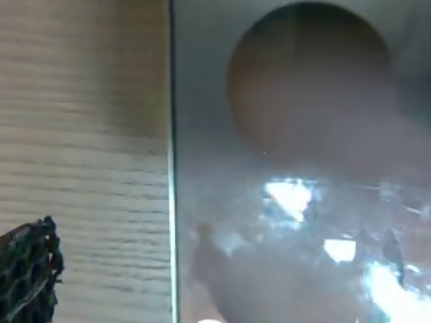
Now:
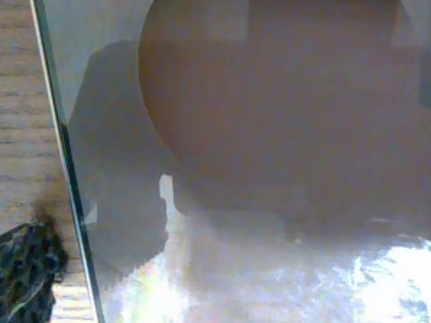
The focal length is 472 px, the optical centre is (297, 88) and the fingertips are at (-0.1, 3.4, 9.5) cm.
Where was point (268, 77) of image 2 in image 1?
[303, 92]
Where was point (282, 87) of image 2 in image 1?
[311, 99]
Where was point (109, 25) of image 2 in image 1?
[212, 51]
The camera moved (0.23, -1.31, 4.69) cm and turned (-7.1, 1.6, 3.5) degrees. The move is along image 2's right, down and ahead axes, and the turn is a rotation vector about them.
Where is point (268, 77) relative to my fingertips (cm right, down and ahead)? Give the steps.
Match in image 1: (303, 92)
Lens distortion: small
With the camera's turn undone = (303, 92) rotated by (7.1, -1.6, -3.5) degrees = (288, 33)
Parallax in y = 33 - 77 = -44 px
Pixels from centre = 33 - 88 = -55 px
Depth = (focal length × move down - pixels from centre × move ahead) / parallax = (472 × (-1.31) - (-55) × 4.69) / (-44) = (-618.32 - (-257.95)) / (-44) = -360.37 / (-44) = 8.2 cm
Right of the camera = (x - centre x) × depth / focal length = (268 - 297) × 8.2 / 472 = -0.5 cm
Down from the camera = (y - centre y) × depth / focal length = (77 - 88) × 8.2 / 472 = -0.2 cm
Offset = (right, down, depth) - fingertips = (-0.5, -0.2, 8.2) - (-0.1, 3.4, 9.5) = (-0.4, -3.6, -1.3) cm
Between the fingers? no
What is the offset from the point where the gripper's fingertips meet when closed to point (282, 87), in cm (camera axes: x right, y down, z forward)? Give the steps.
Match in image 1: (311, 99)
Lens distortion: small
With the camera's turn undone = (311, 99) rotated by (7.1, -1.6, -3.5) degrees = (297, 40)
Parallax in y = 40 - 87 = -47 px
Pixels from centre = 40 - 88 = -48 px
Depth = (focal length × move down - pixels from centre × move ahead) / parallax = (472 × (-1.31) - (-48) × 4.69) / (-47) = (-618.32 - (-225.12)) / (-47) = -393.2 / (-47) = 8.4 cm
Right of the camera = (x - centre x) × depth / focal length = (282 - 297) × 8.4 / 472 = -0.3 cm
Down from the camera = (y - centre y) × depth / focal length = (87 - 88) × 8.4 / 472 = 0.0 cm
Offset = (right, down, depth) - fingertips = (-0.3, 0.0, 8.4) - (-0.1, 3.4, 9.5) = (-0.2, -3.4, -1.1) cm
Between the fingers? no
